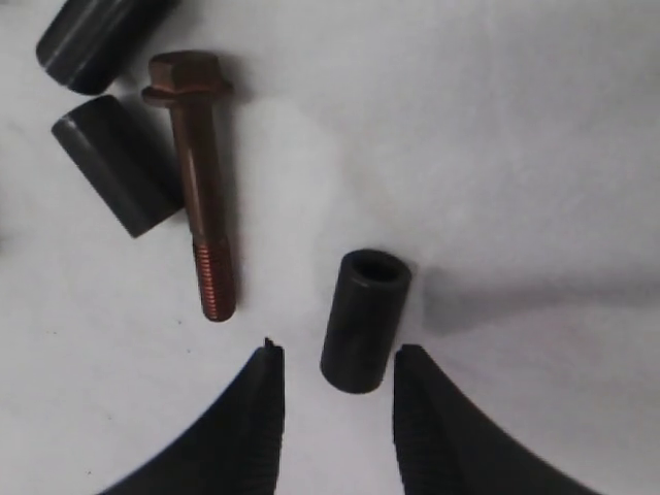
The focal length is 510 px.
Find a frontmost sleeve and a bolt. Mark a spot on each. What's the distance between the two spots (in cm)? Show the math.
Frontmost sleeve: pixel (363, 321), depth ≈ 12.6 cm
Bolt: pixel (198, 186), depth ≈ 13.3 cm
Gap across the image ≈ 5.5 cm
Depth gap = 13.3 − 12.6 = 0.7 cm
Distance = √(gap across the image² + depth gap²) = √(5.5² + 0.7²) = 5.5 cm
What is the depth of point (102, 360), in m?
0.180
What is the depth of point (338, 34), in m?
0.118
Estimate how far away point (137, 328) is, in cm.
16.9
